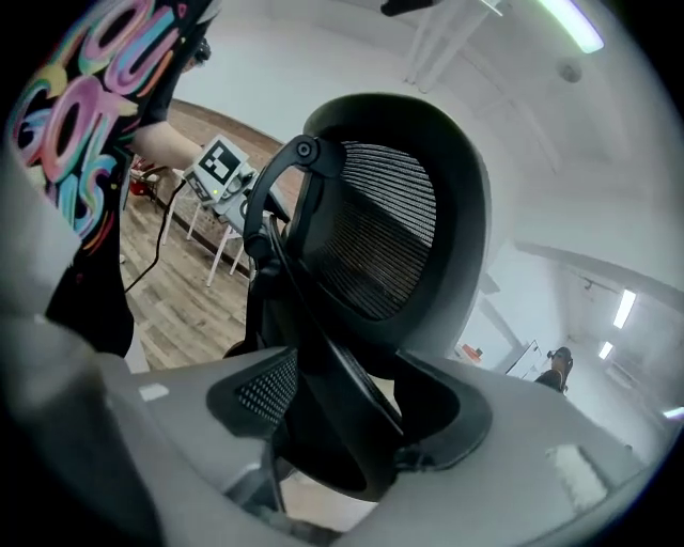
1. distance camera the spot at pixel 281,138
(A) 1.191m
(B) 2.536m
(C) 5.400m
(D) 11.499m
(A) 1.191m
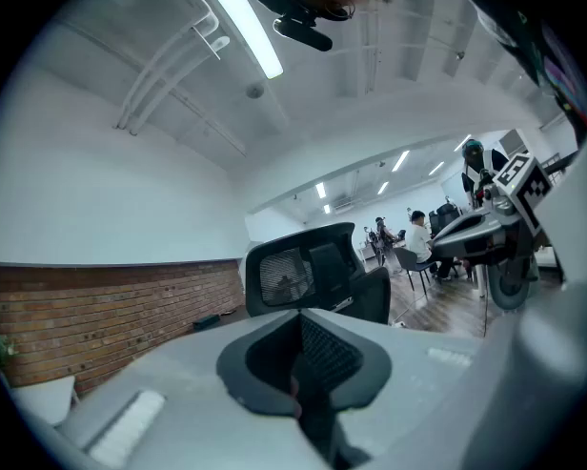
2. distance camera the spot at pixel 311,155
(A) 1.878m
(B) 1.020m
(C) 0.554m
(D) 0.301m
(A) 1.878m
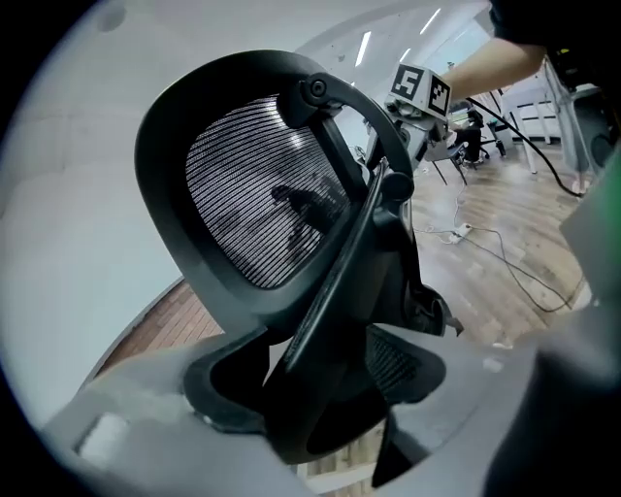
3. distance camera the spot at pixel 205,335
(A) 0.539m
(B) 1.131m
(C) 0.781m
(C) 0.781m
